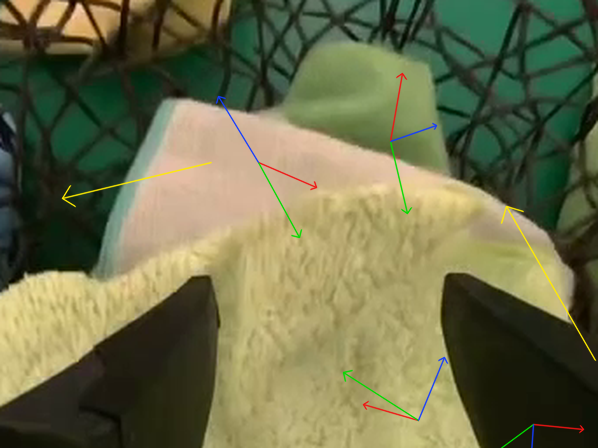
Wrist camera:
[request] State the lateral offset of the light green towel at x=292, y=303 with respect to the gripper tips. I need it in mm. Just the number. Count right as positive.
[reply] -6
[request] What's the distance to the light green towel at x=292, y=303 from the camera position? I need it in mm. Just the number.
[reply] 141
